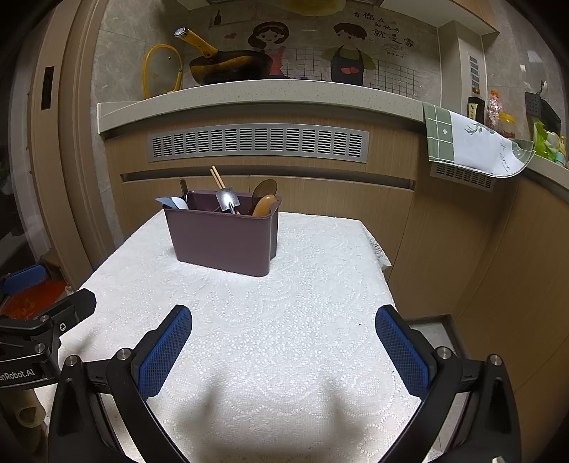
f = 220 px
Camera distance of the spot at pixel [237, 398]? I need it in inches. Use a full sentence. From the lens, the spot at pixel [237, 398] is about 6.8 inches away.
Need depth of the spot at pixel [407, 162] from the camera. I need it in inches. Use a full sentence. The estimated depth of the spot at pixel [407, 162] from the camera is 18.4 inches.
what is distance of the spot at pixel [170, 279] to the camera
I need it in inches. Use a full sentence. The estimated depth of the spot at pixel [170, 279] from the camera is 12.7 inches.
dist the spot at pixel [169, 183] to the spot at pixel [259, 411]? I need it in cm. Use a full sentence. From the spot at pixel [169, 183] to the spot at pixel [259, 411] it is 59.1 centimeters.
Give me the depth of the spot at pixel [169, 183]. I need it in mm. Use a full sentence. Seen from the camera, the spot at pixel [169, 183] lies at a depth of 550 millimeters.
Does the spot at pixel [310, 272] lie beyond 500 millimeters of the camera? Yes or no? No.
